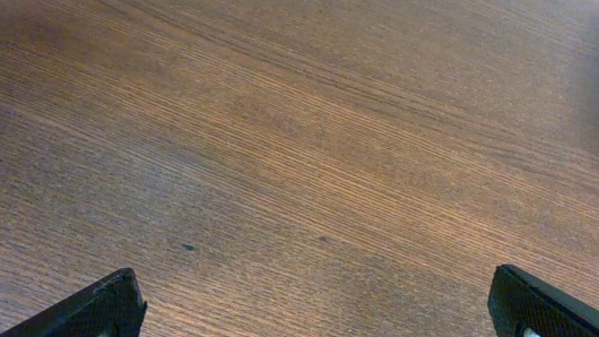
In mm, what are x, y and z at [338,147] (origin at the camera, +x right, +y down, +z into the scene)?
(26, -14, 245)

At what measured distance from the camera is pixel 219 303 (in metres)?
0.19

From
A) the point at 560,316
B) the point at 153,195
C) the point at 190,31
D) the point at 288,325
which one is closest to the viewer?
the point at 560,316

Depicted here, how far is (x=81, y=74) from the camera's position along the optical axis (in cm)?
24.4

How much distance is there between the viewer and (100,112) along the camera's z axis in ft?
0.76

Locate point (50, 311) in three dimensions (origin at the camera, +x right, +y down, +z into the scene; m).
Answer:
(-0.047, 0.027, 0.073)

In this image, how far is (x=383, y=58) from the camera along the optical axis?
293mm

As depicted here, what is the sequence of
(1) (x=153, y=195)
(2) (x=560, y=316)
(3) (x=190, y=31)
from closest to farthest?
1. (2) (x=560, y=316)
2. (1) (x=153, y=195)
3. (3) (x=190, y=31)

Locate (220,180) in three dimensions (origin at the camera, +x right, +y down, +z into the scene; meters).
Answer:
(-0.046, 0.007, 0.222)

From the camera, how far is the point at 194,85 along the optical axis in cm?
25.2

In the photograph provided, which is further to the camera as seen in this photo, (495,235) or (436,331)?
(495,235)

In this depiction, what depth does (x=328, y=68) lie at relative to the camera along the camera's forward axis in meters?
0.28

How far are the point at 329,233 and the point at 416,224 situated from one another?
56 millimetres

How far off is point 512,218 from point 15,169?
301 mm

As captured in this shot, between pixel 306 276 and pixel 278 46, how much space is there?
0.568 ft

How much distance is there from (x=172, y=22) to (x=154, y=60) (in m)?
0.04

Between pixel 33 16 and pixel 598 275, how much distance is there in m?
0.42

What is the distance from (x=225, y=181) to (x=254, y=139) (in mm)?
35

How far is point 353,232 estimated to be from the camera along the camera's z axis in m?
0.22

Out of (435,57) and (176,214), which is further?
(435,57)

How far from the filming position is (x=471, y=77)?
0.976 feet

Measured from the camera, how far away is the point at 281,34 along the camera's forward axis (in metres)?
0.29

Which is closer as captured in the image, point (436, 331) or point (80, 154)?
point (436, 331)
